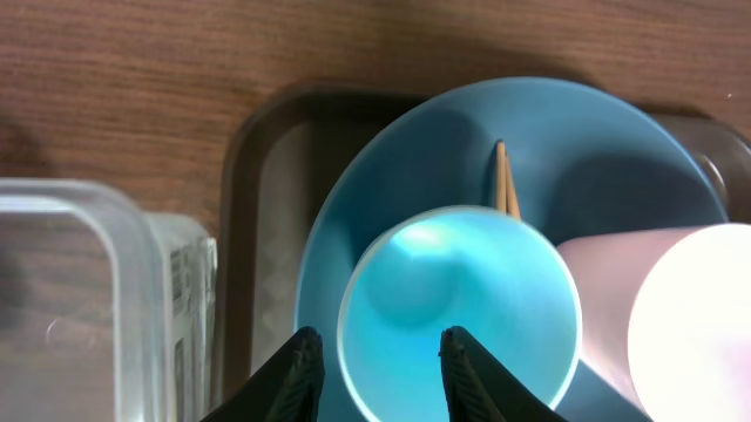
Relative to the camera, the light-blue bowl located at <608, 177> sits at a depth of 19.3 centimeters.
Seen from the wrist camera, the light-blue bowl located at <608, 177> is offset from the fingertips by 11.8 centimeters to the right.
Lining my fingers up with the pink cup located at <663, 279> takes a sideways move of 9.4 centimeters to the right.
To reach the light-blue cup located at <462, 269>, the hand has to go right.
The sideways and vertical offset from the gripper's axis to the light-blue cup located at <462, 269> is 4.2 centimeters to the right and 3.5 centimeters down.
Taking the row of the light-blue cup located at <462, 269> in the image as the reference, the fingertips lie below it.
